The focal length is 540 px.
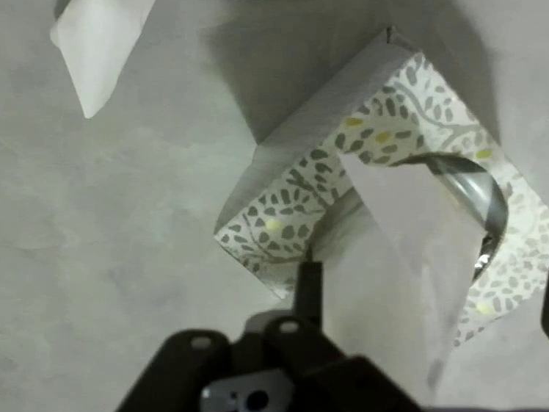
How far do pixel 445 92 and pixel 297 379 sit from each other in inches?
5.13

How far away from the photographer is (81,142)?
365 mm

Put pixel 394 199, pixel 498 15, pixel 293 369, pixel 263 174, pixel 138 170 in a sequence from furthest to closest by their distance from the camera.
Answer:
1. pixel 138 170
2. pixel 498 15
3. pixel 263 174
4. pixel 394 199
5. pixel 293 369

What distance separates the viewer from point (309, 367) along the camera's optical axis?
0.104 meters

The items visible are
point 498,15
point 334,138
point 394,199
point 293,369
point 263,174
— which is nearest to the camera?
point 293,369

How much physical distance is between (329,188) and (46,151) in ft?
0.772

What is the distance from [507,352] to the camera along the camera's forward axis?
0.378 metres

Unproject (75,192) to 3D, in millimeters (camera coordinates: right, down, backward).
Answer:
(-132, -9, -380)

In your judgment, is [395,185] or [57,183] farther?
[57,183]

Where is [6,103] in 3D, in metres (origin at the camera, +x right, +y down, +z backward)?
(-0.165, -0.064, -0.363)

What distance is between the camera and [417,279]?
137mm

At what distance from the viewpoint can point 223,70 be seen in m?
0.334

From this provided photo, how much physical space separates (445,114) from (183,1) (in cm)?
19.0

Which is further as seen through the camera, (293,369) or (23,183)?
(23,183)

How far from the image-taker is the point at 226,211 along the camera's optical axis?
23.7cm

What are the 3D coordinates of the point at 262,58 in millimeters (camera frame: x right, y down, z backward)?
(-6, -87, -327)

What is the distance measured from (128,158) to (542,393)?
0.346m

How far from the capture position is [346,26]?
31.3cm

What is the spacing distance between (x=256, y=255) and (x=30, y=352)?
0.294 metres

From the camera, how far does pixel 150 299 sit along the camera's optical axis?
1.327 feet

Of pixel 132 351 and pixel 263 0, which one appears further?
pixel 132 351

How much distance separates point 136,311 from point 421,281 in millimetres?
312

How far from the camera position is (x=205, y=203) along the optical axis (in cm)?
36.8
